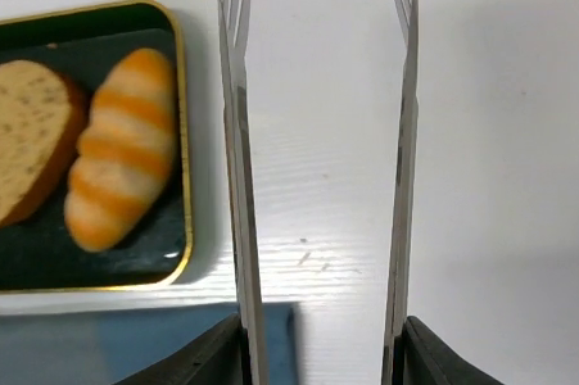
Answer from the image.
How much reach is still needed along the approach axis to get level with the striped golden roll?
Approx. 17 centimetres.

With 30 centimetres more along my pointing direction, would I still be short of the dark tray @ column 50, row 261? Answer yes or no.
no

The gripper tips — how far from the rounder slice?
It's 30 centimetres.

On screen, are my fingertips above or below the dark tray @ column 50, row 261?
In the photo, the fingertips are below the dark tray @ column 50, row 261.

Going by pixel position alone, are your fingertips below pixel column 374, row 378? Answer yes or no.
No.

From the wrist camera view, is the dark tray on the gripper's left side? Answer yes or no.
yes

